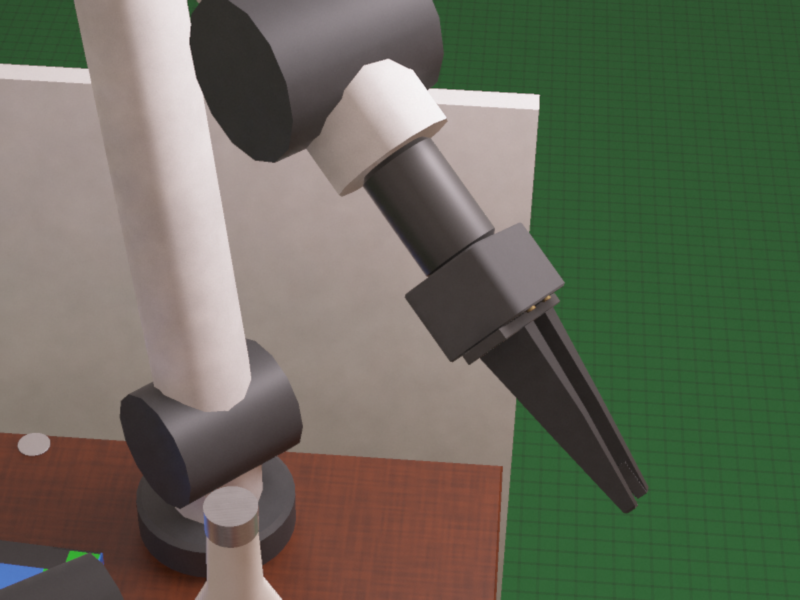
Q1. Depth of the coin @ (34, 444) from the viewer? Roughly is fine.
A1. 5 feet

Q2. The point at (250, 372): less than 9 feet from camera?
A2. yes

Q3. closest to cam between the point at (27, 40) and the point at (207, 333)?
A3. the point at (207, 333)

Q4. The point at (767, 290) is how far from the camera? Roughly is fine.
A4. 9 feet

Q5. Camera-wise, the point at (195, 228) or the point at (430, 131), which is closer?
A5. the point at (430, 131)

